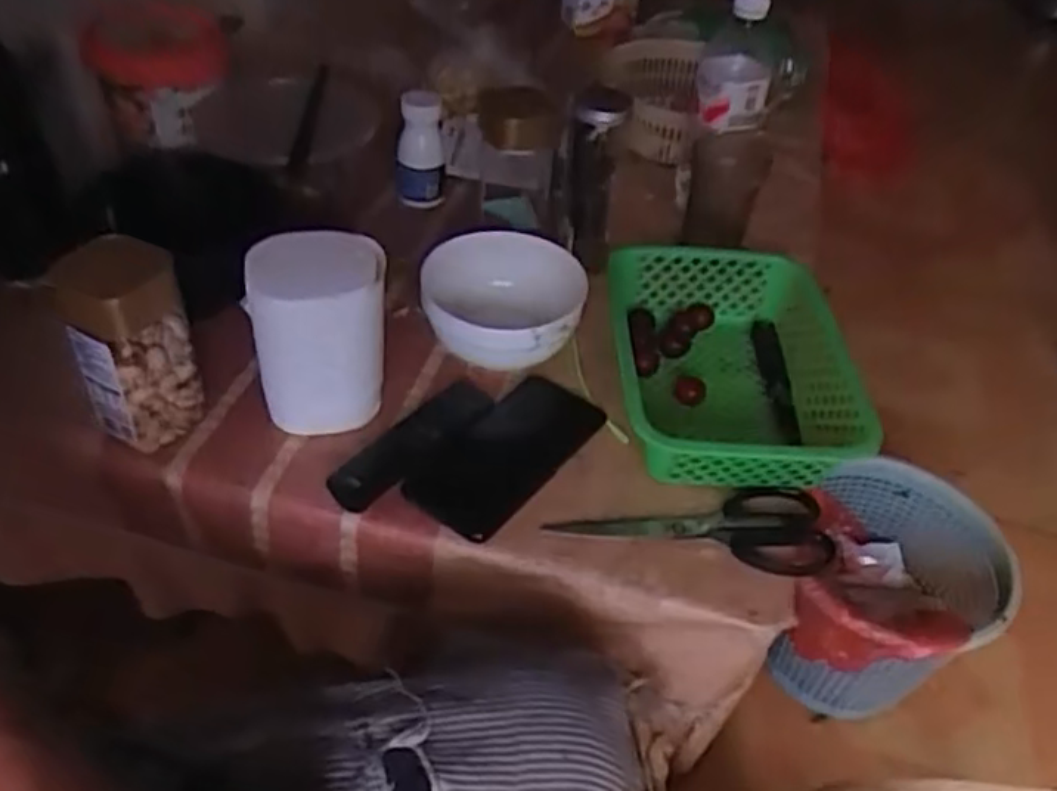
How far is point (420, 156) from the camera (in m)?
0.877
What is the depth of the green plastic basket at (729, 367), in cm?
72.3
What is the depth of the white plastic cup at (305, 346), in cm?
64.6
